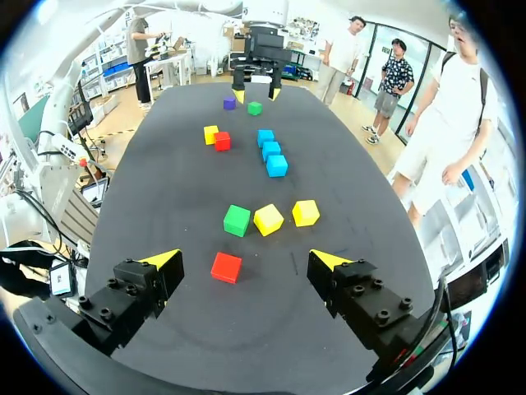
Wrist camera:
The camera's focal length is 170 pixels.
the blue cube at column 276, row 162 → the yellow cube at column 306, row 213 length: 11 cm.
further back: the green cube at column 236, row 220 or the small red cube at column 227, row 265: The green cube.
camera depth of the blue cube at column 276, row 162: 31 cm.
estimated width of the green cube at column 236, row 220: 3 cm.
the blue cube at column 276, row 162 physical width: 4 cm.
